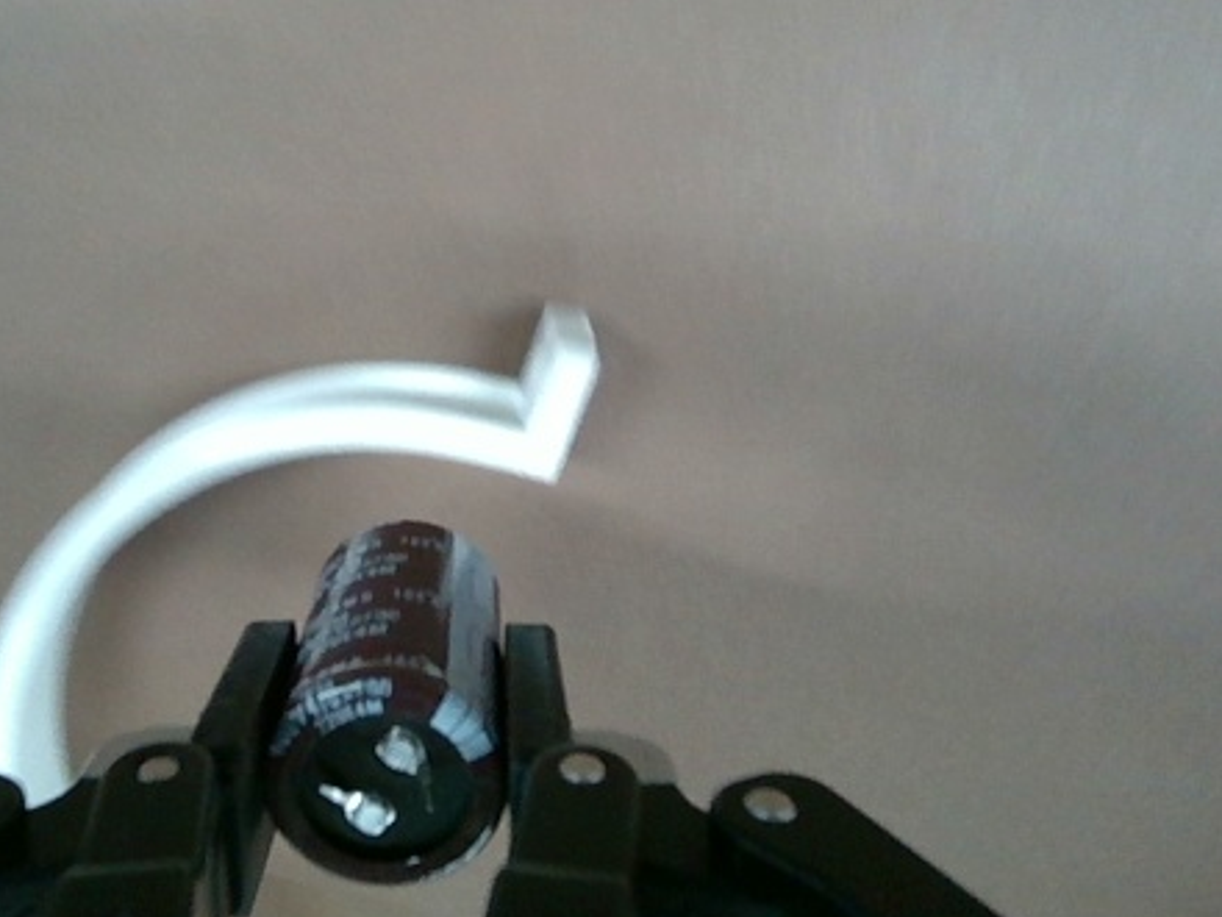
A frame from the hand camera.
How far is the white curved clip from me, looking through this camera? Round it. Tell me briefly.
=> Roughly 8 in from the viewpoint.
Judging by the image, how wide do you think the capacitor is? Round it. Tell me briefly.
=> 1 in, roughly.
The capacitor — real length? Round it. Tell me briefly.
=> Somewhere around 2 in.
